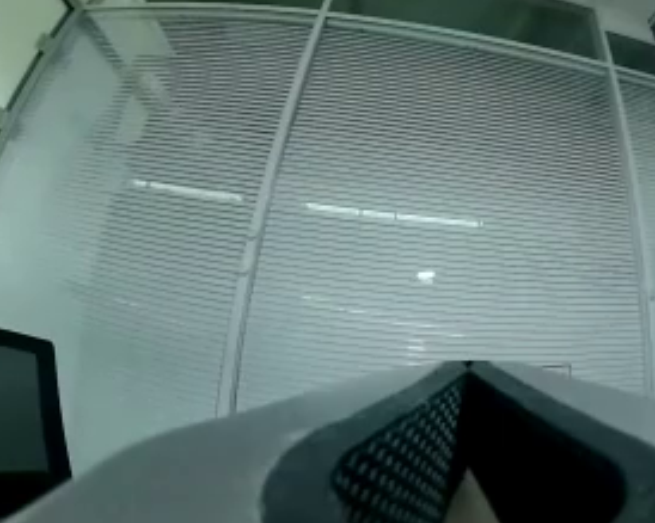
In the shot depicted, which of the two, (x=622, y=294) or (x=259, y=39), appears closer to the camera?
(x=622, y=294)

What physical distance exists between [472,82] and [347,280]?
854mm

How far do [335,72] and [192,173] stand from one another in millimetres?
606

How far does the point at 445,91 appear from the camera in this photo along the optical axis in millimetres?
1154

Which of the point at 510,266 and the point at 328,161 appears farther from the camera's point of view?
the point at 328,161

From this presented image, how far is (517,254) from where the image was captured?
101.0 cm

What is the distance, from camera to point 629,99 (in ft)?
3.402

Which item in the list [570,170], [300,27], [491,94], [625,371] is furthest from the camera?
[300,27]

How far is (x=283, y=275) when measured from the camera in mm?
1104

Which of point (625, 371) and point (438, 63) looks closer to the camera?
point (625, 371)

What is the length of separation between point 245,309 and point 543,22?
5.484 ft

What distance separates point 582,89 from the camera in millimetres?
1081

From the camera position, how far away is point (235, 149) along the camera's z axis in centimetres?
121.0

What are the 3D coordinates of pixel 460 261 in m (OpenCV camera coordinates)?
(0.386, 0.009, 1.034)

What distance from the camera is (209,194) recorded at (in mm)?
1190

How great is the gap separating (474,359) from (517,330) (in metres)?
0.156

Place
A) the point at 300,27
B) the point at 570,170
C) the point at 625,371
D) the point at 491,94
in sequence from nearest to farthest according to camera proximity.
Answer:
1. the point at 625,371
2. the point at 570,170
3. the point at 491,94
4. the point at 300,27

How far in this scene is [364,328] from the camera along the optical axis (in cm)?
103.8

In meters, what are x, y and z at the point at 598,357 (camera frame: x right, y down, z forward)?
(0.795, 0.342, 0.911)

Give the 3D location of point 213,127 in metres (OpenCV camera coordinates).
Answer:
(-0.410, -0.439, 1.241)

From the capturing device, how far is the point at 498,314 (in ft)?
3.236

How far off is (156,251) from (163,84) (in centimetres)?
64.2

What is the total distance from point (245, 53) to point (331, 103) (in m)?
0.431
